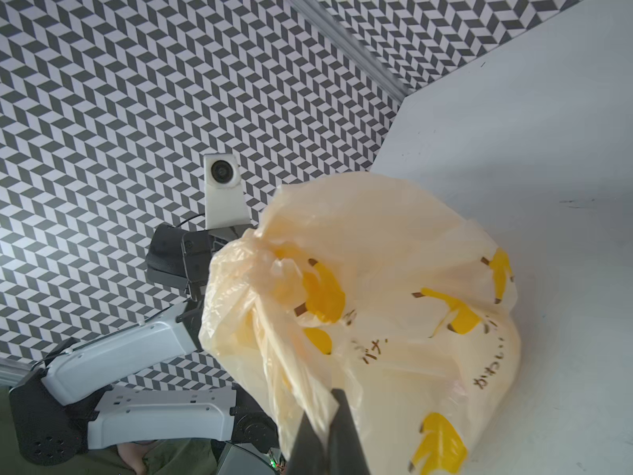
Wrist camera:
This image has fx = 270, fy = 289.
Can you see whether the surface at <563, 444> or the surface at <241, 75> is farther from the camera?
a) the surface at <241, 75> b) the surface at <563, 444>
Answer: a) the surface at <241, 75>
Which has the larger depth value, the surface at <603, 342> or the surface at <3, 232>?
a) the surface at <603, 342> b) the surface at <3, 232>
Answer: b) the surface at <3, 232>
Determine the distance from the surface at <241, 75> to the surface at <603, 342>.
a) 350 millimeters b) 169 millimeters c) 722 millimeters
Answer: c) 722 millimeters
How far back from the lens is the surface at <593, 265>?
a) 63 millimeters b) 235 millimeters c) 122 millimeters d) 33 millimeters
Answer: b) 235 millimeters
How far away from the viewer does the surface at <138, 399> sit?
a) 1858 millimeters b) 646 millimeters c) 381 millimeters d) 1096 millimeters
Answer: c) 381 millimeters
